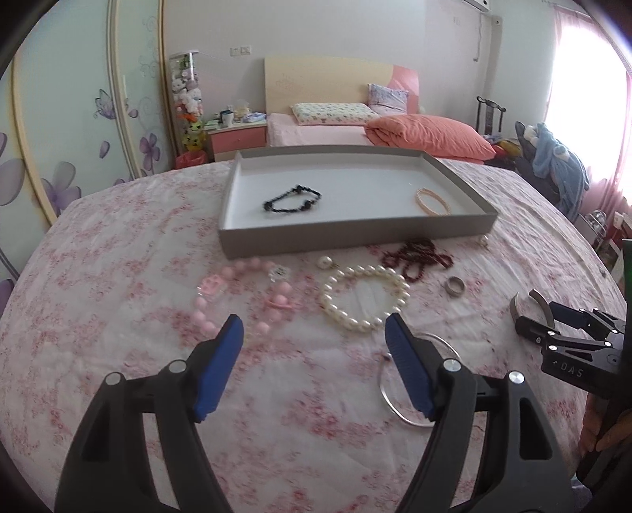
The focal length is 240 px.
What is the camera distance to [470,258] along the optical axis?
9.22 inches

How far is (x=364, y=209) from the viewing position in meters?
0.286

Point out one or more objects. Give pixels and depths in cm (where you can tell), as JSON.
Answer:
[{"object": "pink nightstand", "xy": [237, 140], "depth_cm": 169.6}, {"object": "salmon-orange quilt", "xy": [431, 134], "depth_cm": 105.6}, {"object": "pale wooden headboard", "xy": [336, 79], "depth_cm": 173.2}, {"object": "bright pink-curtained window", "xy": [585, 99]}]

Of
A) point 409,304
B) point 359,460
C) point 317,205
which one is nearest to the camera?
point 359,460

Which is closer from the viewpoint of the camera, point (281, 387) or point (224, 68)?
point (281, 387)

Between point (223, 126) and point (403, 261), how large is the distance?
1.930m

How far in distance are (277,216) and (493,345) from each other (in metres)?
0.258

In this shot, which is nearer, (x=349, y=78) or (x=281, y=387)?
(x=281, y=387)

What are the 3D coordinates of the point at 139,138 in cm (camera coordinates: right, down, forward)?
(-117.8, -80.1, 116.3)

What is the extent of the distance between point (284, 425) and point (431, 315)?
0.461ft

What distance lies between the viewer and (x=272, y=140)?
1.481 m

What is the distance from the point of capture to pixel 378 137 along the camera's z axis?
1370 mm

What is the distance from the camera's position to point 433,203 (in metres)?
0.308

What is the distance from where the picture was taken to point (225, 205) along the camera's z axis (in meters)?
0.236

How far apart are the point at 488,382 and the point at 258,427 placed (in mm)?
128

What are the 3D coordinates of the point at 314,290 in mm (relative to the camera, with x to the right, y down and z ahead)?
(-1, 27, 200)

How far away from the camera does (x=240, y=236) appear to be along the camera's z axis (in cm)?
20.2

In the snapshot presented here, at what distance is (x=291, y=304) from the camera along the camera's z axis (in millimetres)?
189
